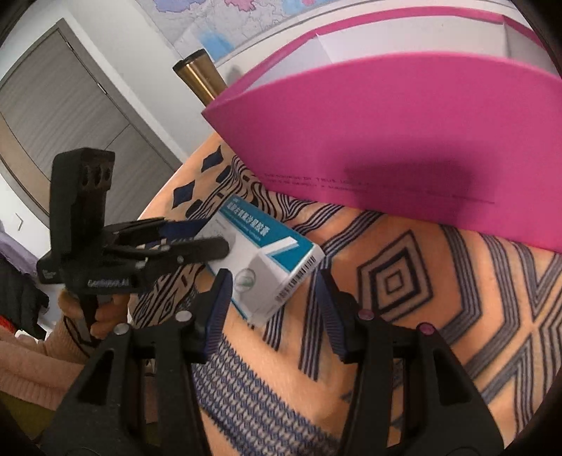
Operator: Estimate the true distance between the spot at (136, 85) and the spot at (395, 330). Use centimetres. Answer in JSON.
Robot: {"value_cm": 138.6}
Operator: Figure out whether the spot at (409, 290) or the spot at (395, 330) is nearer the camera. Answer in JSON.
Robot: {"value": "spot at (395, 330)"}
Operator: Depth to the spot at (139, 135), please. Use centimetres. Answer in JSON.
Robot: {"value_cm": 110.1}
Operator: From the camera, how far is the spot at (375, 132), in centimetres? Answer in JSON.
Robot: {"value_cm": 8.7}
Operator: How much further away from here is the spot at (130, 102) than the spot at (259, 279), in centimetres? Answer in JSON.
Robot: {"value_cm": 84.1}
Operator: Find the distance between the spot at (136, 85) and the camera. Use centimetres. Answer in JSON.
Robot: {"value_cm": 85.9}
Operator: Based on this photo, what's the distance between the spot at (130, 102) and the spot at (409, 290), in centimetres? Answer in JSON.
Robot: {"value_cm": 151.1}
Operator: Q: distance between the spot at (139, 135) and the spot at (259, 279), in centimetres? Answer in JSON.
Robot: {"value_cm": 139.4}
